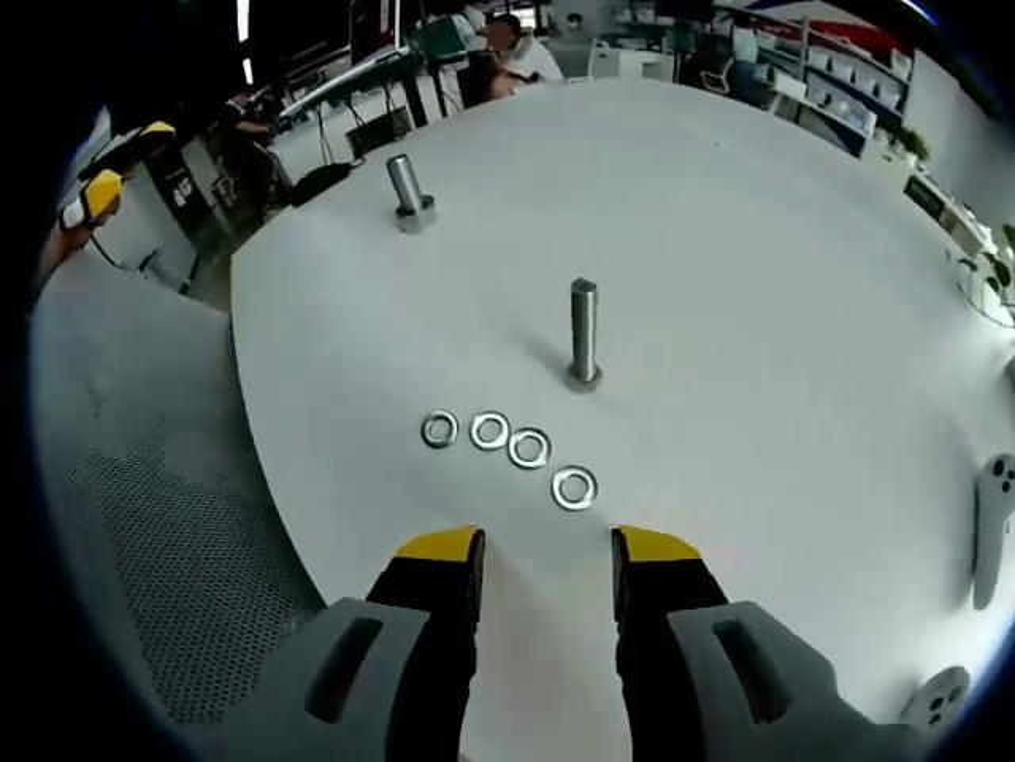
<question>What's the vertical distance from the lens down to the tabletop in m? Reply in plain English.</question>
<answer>It's 0.138 m up.</answer>
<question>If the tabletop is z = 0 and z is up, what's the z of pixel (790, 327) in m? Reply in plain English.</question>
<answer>It's 0.000 m up.</answer>
